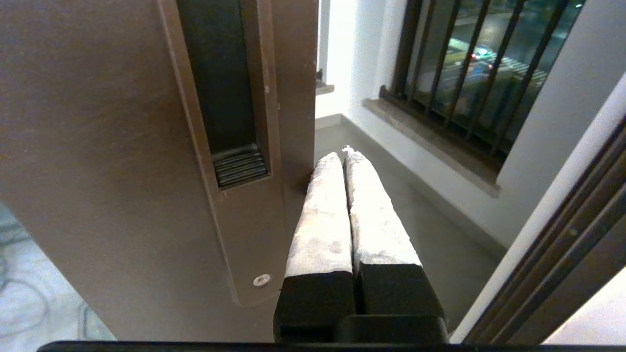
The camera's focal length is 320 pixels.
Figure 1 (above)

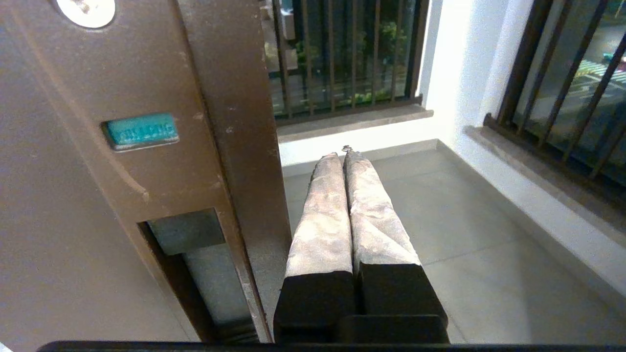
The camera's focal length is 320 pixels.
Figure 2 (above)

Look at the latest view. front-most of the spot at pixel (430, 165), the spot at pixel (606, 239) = spot at pixel (606, 239)
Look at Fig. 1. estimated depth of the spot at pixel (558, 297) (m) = 0.638
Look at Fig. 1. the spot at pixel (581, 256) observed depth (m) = 0.551
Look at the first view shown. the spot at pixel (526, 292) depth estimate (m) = 0.673
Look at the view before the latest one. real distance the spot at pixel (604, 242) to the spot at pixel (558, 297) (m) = 0.185
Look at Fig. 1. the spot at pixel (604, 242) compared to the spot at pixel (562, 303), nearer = spot at pixel (604, 242)
